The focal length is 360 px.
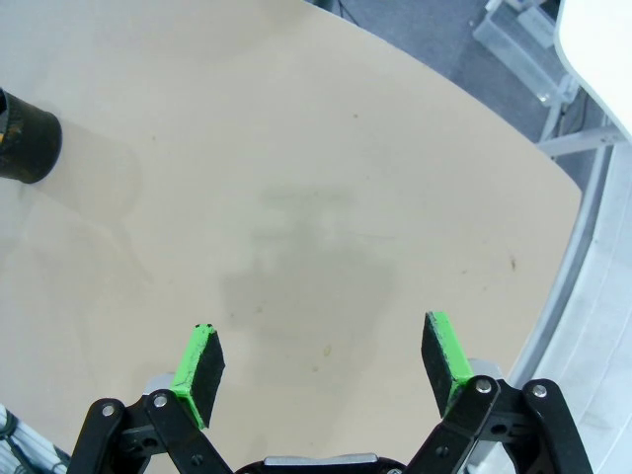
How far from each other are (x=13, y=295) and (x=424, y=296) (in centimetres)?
45.2

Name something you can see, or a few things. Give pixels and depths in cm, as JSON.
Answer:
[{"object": "cup", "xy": [28, 138], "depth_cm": 24.0}]

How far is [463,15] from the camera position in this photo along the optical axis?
1267 mm

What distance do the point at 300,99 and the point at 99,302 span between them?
28.4cm

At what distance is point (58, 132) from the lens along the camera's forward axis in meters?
0.292

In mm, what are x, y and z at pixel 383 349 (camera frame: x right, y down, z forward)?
(68, 106, 349)

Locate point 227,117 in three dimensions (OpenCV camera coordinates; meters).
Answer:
(-0.085, -0.122, 0.320)

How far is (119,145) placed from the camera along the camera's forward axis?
30.7 cm

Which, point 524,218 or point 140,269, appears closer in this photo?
point 140,269

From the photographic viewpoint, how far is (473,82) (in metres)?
1.291

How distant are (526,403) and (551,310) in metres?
1.491

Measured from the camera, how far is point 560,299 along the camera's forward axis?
123.1cm

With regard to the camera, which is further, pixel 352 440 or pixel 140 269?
pixel 352 440

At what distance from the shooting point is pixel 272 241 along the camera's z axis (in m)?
0.330

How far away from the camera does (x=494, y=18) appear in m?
1.241

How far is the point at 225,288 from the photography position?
326 millimetres

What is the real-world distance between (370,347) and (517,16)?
5.695ft
